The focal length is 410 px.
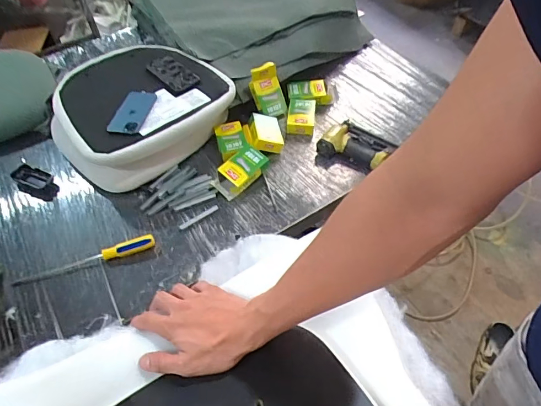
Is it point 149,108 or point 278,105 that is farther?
point 278,105

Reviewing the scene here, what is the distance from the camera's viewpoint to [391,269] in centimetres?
32.3

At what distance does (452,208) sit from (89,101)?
0.992 meters

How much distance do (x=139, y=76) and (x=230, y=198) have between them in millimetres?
438

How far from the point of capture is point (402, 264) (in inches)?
12.50

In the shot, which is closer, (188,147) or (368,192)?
(368,192)

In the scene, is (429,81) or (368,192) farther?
(429,81)

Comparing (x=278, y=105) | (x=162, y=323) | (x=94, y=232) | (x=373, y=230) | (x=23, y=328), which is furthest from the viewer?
(x=278, y=105)

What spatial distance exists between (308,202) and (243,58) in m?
0.547

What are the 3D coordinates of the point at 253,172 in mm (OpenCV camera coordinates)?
(-43, -76, 1032)

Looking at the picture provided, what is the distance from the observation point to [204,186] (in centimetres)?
103.8

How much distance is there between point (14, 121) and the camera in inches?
45.88

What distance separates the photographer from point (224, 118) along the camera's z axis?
116.3cm

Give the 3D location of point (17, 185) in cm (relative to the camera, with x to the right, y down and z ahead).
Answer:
(-65.7, -4.5, 106.5)

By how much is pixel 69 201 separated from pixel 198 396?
2.543 feet

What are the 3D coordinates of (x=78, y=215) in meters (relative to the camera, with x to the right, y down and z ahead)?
(-0.469, 0.032, 1.001)

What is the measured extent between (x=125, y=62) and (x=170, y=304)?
92.3 centimetres

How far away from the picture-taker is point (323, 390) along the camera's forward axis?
43.0 cm

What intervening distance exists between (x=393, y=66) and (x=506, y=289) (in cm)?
85.5

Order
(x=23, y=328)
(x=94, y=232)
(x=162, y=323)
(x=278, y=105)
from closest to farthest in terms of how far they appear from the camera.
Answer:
(x=162, y=323) → (x=23, y=328) → (x=94, y=232) → (x=278, y=105)

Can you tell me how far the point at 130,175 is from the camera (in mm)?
1028

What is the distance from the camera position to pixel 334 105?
1226mm

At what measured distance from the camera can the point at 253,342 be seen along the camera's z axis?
41.0 centimetres
